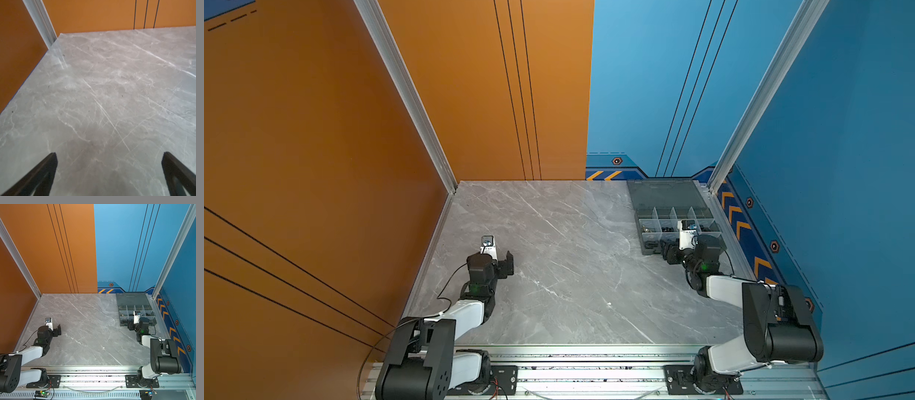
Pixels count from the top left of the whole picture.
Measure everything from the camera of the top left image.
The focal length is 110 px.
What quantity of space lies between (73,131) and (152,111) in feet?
0.489

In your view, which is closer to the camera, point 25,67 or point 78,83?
point 78,83

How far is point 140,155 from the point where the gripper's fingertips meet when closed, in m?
0.091

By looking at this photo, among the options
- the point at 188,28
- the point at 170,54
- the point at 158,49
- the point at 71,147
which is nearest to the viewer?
the point at 71,147

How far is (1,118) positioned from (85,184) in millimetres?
219

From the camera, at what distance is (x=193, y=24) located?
35.3 cm

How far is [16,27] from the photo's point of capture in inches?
13.80

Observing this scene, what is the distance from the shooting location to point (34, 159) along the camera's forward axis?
0.625 feet

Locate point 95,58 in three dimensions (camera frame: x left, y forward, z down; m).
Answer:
(0.006, 0.331, -0.111)

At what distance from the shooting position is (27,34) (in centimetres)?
38.7

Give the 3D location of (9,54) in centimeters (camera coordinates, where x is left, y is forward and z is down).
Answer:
(23.8, 32.7, -11.0)

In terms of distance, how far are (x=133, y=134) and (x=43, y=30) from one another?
0.489 meters

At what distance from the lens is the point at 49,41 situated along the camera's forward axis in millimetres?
483

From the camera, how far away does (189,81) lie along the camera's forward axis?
0.220 meters

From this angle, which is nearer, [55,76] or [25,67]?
[55,76]

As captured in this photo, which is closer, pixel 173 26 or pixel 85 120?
pixel 85 120

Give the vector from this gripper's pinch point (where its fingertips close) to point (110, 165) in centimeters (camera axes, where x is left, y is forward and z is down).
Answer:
(-0.9, 6.8, 4.3)

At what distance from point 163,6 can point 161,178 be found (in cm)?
45.3

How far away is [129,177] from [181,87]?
19.4 cm

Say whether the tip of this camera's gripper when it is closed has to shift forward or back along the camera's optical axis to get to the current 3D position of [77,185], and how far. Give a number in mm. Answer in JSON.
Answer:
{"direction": "forward", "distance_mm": 63}

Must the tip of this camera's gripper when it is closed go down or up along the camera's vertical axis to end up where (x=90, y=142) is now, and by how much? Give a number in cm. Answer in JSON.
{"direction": "down", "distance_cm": 2.1}

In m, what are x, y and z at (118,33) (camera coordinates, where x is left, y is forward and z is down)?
(-0.080, 0.402, -0.226)

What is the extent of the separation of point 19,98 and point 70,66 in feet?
0.469

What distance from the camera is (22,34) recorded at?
1.207ft

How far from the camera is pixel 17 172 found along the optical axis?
7.25 inches

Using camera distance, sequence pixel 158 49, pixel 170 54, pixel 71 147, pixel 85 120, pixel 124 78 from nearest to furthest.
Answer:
1. pixel 71 147
2. pixel 85 120
3. pixel 124 78
4. pixel 170 54
5. pixel 158 49

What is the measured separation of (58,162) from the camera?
18.0cm
